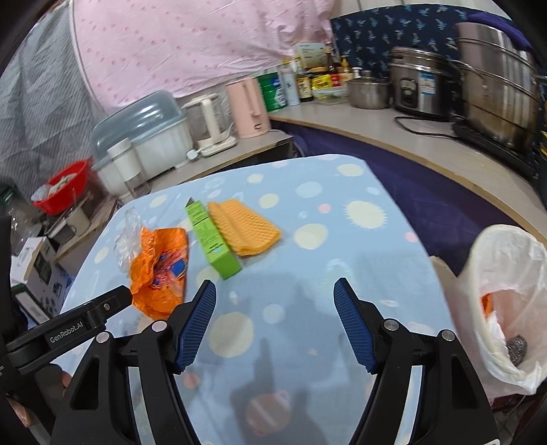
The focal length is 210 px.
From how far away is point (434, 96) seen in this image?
440 mm

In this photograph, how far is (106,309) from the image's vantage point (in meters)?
0.117

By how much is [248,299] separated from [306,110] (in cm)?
78.2

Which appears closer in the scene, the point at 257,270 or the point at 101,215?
the point at 257,270

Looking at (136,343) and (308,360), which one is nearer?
(136,343)

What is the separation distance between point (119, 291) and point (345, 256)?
0.247 metres

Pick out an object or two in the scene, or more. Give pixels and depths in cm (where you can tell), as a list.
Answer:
- white bag (506,301)
- yellow foam net (244,228)
- crumpled orange wrapper (159,267): 26.7 cm
- green carton (212,236): 26.6 cm

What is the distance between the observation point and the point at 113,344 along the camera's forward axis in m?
0.059

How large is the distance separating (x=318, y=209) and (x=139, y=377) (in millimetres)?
344

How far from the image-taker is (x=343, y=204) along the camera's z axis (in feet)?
1.049

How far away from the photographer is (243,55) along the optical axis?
0.739m

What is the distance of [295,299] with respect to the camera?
22.3 cm

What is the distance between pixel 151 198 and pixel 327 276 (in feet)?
1.596

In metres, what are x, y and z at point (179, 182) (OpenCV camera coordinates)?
(-0.299, -0.149, 0.607)

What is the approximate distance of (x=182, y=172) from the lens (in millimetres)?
670

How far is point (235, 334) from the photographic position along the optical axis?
0.665 feet

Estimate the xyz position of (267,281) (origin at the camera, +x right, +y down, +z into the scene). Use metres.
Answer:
(-0.009, 0.061, 0.248)

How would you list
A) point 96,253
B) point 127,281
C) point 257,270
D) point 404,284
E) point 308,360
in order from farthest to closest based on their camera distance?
point 96,253 → point 127,281 → point 257,270 → point 404,284 → point 308,360
